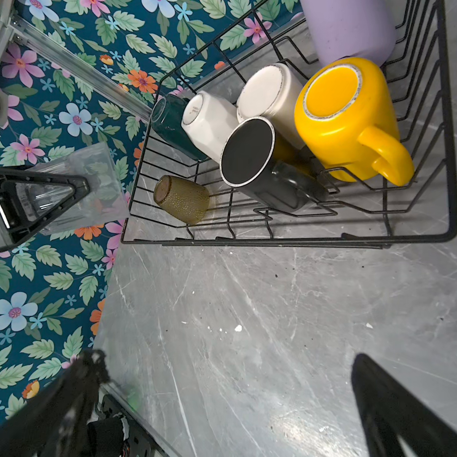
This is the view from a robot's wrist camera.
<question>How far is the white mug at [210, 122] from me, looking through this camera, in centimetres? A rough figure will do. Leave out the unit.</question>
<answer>35</answer>
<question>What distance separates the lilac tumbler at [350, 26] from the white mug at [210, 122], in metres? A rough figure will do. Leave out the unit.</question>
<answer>0.18</answer>
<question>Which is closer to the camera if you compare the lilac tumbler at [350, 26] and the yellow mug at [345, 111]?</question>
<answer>yellow mug</answer>
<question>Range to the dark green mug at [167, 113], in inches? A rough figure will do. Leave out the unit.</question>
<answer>17</answer>
